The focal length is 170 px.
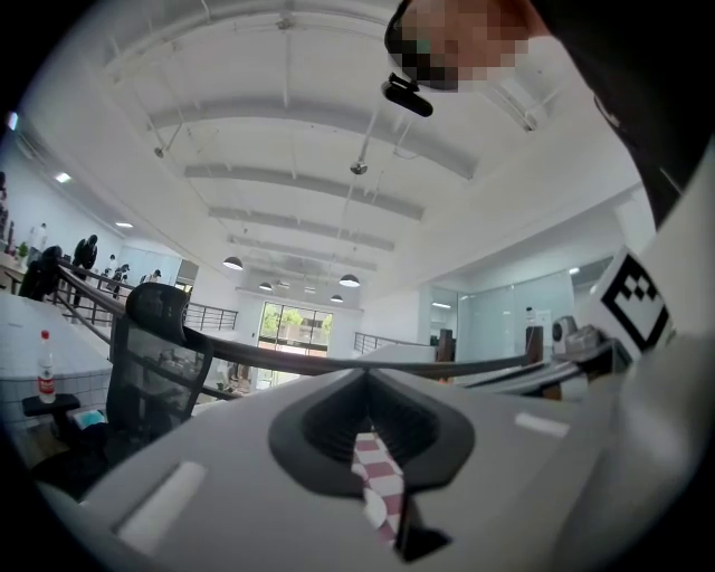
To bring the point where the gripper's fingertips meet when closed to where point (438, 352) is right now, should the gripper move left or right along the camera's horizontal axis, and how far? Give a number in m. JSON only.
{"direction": "right", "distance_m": 1.204}

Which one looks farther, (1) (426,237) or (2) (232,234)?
(2) (232,234)

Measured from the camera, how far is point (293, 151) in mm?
2190

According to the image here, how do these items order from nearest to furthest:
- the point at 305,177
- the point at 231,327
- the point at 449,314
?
the point at 305,177
the point at 449,314
the point at 231,327

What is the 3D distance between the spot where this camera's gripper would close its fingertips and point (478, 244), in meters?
2.644

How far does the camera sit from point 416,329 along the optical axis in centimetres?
353.2

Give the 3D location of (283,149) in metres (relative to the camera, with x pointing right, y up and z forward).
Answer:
(-1.313, 2.296, 2.226)

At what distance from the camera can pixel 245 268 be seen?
569.1 cm

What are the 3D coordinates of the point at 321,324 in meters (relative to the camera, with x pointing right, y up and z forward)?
(-1.467, -1.411, 5.960)

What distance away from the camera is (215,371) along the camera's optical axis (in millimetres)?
4804

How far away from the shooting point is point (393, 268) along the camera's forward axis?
4.731m

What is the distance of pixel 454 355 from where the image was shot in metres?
3.785

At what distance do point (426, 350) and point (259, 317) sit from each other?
5664 millimetres

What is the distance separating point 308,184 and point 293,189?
0.431 m

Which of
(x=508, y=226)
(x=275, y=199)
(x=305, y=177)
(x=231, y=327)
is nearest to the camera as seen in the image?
(x=508, y=226)

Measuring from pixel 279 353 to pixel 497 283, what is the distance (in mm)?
4389

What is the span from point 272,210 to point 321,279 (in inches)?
122.29

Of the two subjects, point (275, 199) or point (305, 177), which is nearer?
point (305, 177)

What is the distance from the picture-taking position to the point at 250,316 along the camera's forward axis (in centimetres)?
551.8

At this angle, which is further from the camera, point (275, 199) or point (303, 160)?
point (275, 199)

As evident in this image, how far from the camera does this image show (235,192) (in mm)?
3083

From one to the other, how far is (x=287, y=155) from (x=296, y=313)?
15.965 feet

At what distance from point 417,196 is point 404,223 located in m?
0.865

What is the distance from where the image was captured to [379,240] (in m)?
4.670

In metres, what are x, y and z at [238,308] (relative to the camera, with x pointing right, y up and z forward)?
(-4.597, -0.865, 5.479)

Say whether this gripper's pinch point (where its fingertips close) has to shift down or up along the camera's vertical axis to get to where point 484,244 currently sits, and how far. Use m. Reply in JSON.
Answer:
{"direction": "up", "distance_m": 0.626}

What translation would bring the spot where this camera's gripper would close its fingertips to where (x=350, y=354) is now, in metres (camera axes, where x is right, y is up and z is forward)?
(-0.417, -2.436, 5.718)
